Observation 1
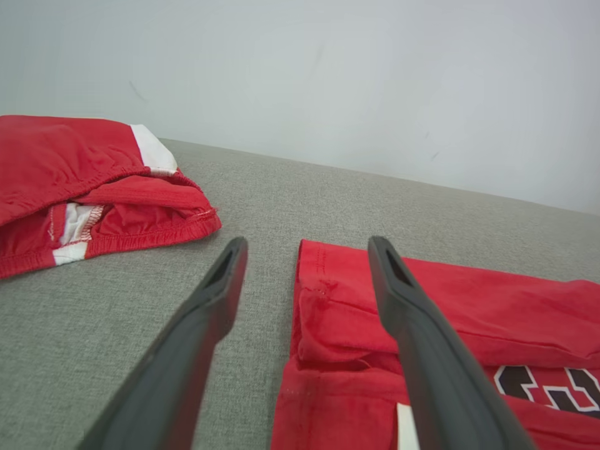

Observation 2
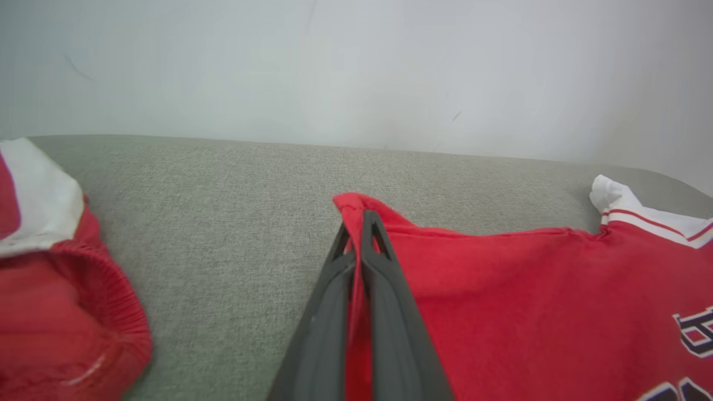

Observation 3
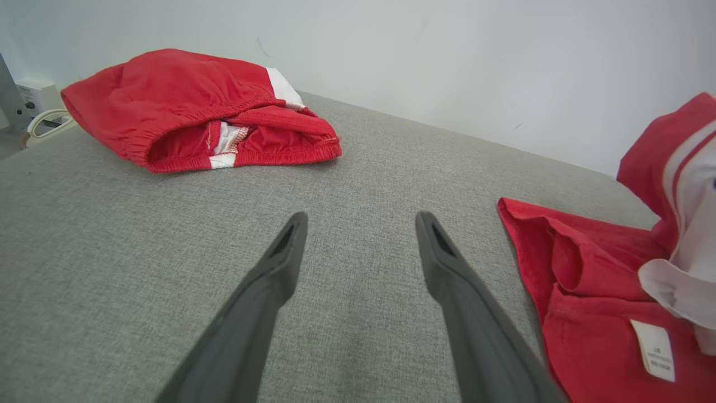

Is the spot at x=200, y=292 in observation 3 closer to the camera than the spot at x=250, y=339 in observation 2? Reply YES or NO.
NO
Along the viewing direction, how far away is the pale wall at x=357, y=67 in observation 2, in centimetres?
approx. 39.7 centimetres
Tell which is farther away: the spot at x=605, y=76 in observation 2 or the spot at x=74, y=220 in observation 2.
the spot at x=605, y=76 in observation 2
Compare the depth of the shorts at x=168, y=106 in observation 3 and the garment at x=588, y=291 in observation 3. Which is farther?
the shorts
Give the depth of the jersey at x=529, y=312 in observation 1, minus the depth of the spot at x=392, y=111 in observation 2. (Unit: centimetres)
-24.2 centimetres
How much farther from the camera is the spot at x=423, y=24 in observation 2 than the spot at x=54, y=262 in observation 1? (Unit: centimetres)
18.9 centimetres
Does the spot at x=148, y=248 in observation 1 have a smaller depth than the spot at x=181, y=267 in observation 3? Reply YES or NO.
NO
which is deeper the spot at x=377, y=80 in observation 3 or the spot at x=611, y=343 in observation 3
the spot at x=377, y=80 in observation 3
